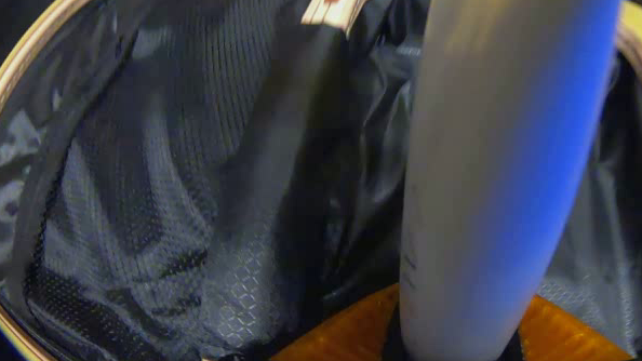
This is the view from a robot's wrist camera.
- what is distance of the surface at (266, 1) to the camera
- ~18.3 cm
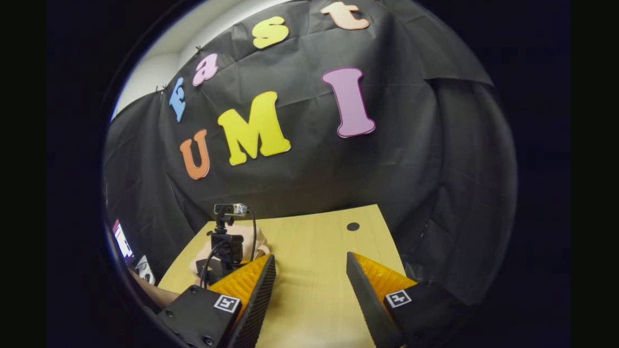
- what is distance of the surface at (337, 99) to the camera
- ~70.5 cm
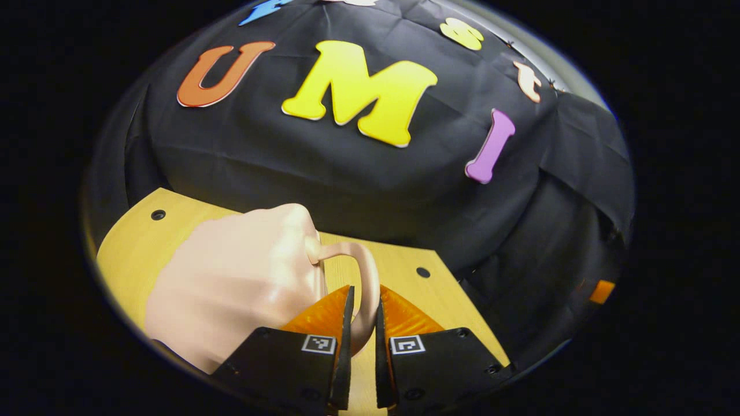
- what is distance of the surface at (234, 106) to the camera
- ~29.2 cm
